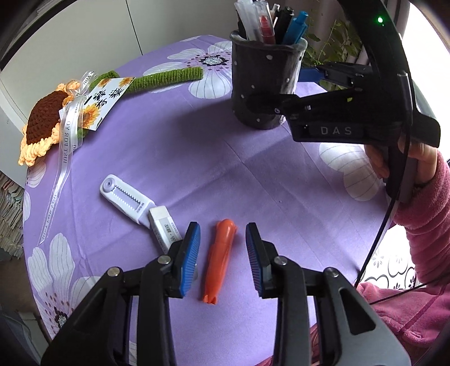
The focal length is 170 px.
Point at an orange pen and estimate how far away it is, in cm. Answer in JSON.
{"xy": [220, 258], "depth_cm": 11.8}
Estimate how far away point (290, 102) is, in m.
0.110
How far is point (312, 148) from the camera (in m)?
0.169
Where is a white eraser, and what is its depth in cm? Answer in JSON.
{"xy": [164, 227], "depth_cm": 12.2}
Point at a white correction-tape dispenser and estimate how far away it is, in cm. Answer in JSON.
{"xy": [126, 198], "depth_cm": 13.6}
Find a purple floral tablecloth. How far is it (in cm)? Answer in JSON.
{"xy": [197, 158], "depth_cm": 16.7}
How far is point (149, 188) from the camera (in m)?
0.154
